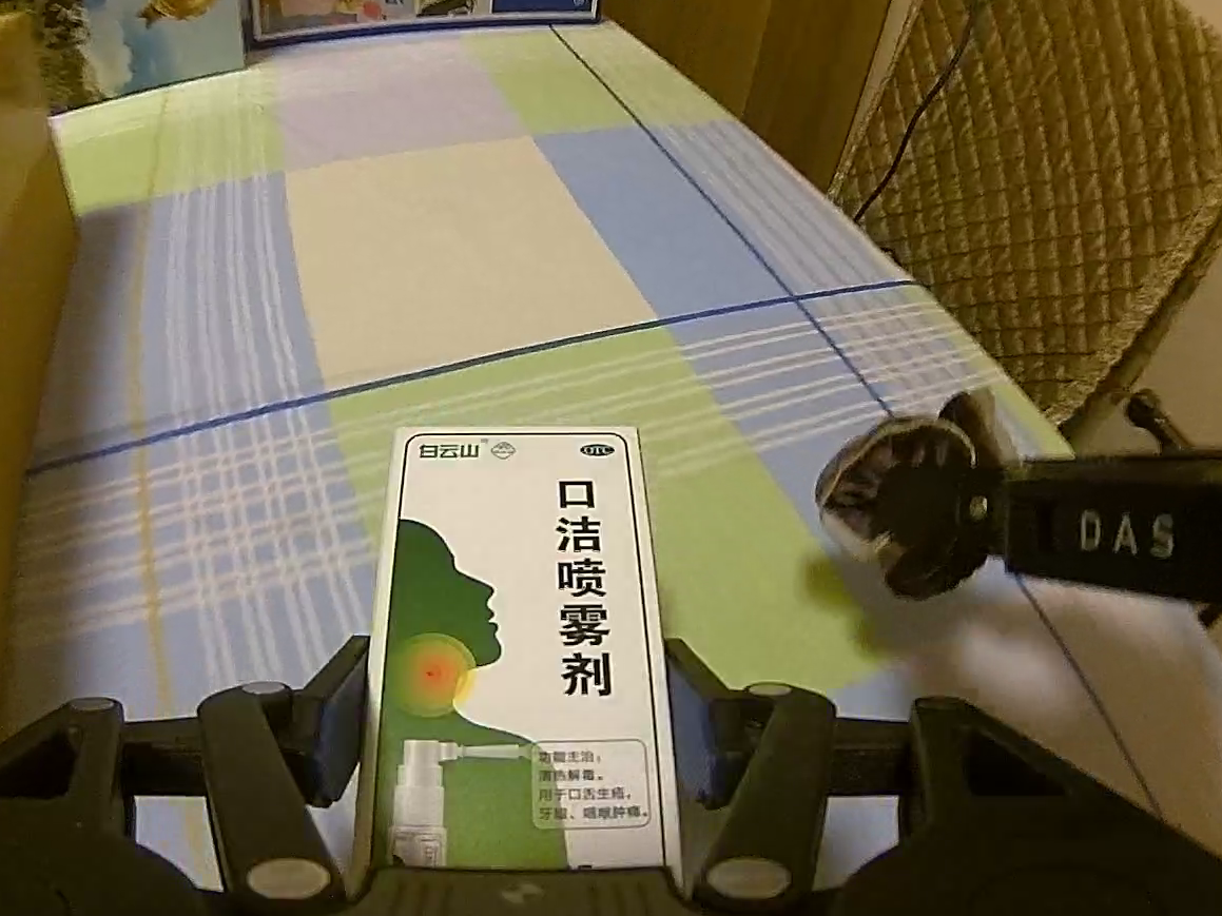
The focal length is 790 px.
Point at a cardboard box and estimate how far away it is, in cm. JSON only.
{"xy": [519, 743], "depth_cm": 12.7}
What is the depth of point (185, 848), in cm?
18.4
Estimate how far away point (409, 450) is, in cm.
16.8
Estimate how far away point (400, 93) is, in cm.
46.9
